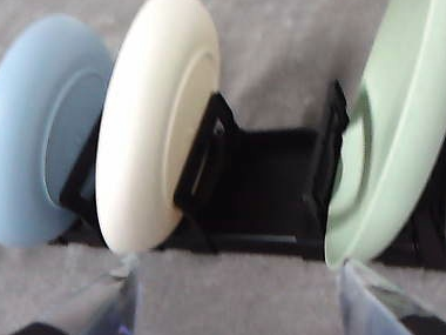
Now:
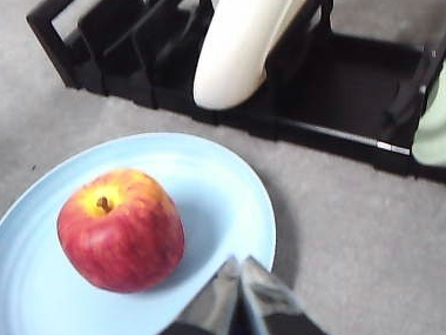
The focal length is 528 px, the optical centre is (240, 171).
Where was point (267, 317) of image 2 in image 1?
on the gripper
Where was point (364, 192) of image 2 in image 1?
[300, 287]
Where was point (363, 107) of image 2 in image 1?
[285, 198]
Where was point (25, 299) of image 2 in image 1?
out of view
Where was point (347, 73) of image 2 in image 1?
[266, 165]
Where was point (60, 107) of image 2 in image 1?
[30, 267]
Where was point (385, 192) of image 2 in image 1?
[318, 282]
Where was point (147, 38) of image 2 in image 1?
[77, 195]
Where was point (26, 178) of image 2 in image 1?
out of view
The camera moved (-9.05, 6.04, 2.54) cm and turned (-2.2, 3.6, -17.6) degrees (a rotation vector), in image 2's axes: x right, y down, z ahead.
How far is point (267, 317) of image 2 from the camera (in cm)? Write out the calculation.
In image 1: it moves with the camera, so can't triangulate
Depth ~ 9.8 cm
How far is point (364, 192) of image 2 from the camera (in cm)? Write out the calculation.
In image 1: (300, 287)
Lens distortion: small
Without the rotation = (300, 287) rotated by (2.2, -3.6, 17.6) degrees = (232, 273)
Disparity in x = 232 - 364 = -132 px
Pixels from centre = 232 - 240 = -8 px
Depth = (focal length * move right - pixels from centre * move ahead) / disparity = (528 * (-9.05) - (-8) * 2.54) / (-132) = (-4778.4 - (-20.32)) / (-132) = -4758.08 / (-132) = 36.0 cm
